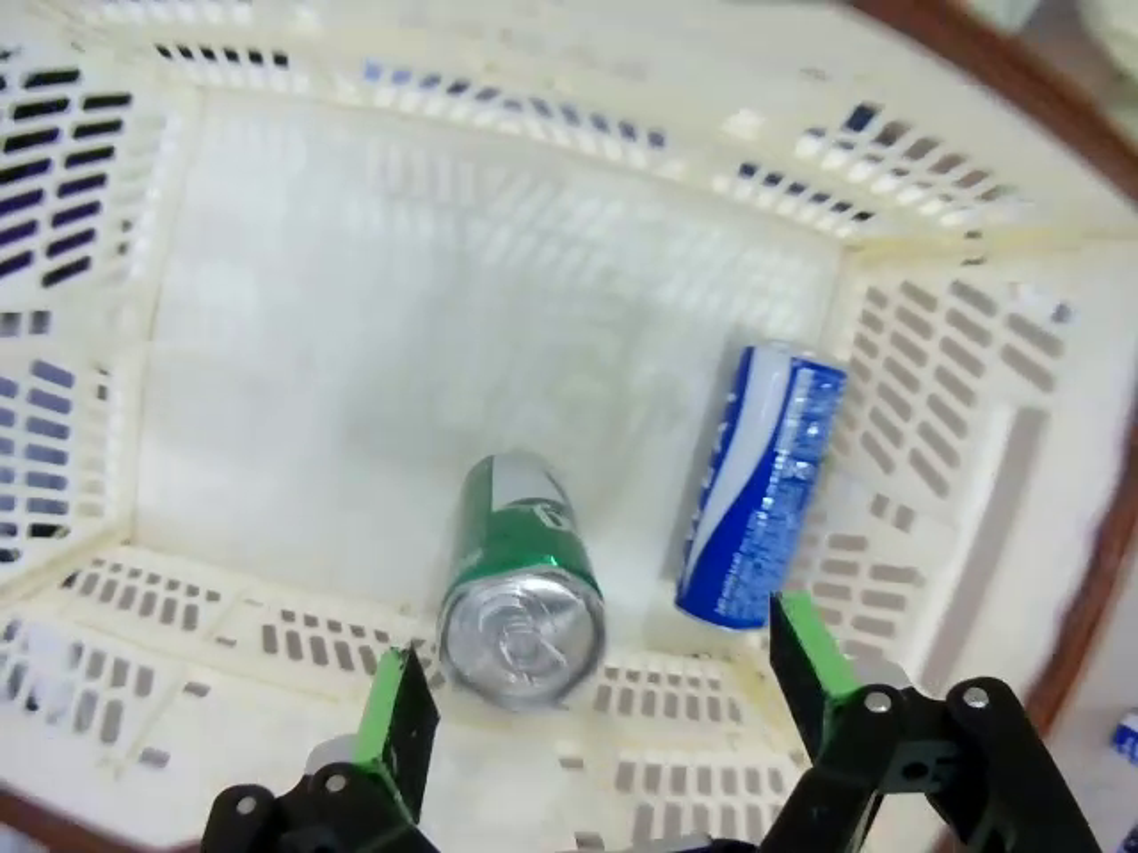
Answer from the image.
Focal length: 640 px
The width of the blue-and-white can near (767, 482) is 5.0 cm.
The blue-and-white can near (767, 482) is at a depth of 27.8 cm.
